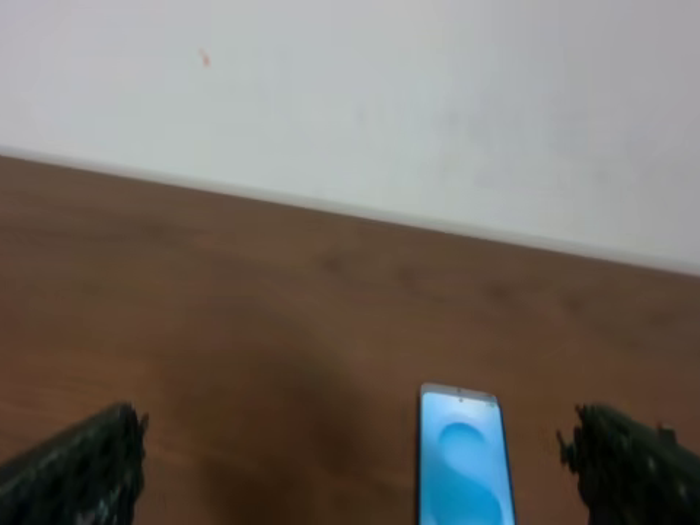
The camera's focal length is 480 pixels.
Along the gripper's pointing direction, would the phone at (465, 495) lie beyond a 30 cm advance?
No.
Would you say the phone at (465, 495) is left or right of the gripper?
Right.
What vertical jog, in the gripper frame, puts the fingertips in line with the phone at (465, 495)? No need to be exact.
Down 25 cm.
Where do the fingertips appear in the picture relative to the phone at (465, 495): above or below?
Above.
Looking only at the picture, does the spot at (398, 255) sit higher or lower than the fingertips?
Higher.
